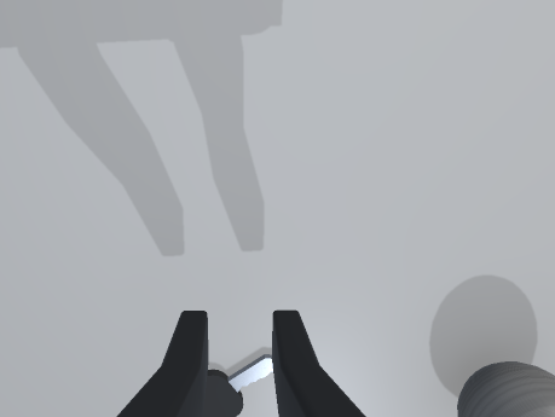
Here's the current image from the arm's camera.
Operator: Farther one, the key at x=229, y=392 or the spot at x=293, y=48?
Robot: the key at x=229, y=392
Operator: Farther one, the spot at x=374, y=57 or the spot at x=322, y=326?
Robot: the spot at x=322, y=326
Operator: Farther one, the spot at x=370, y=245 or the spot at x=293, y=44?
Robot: the spot at x=370, y=245
